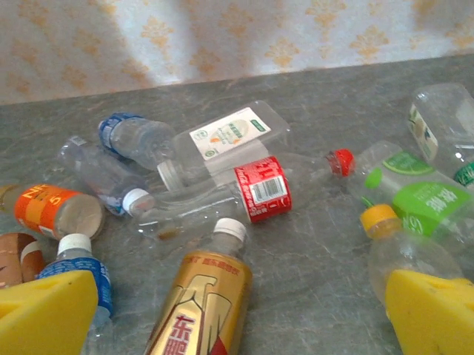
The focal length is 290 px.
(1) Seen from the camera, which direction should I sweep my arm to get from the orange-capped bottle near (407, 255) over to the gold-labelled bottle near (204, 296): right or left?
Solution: left
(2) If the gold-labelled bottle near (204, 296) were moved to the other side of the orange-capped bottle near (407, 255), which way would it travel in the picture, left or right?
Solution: right
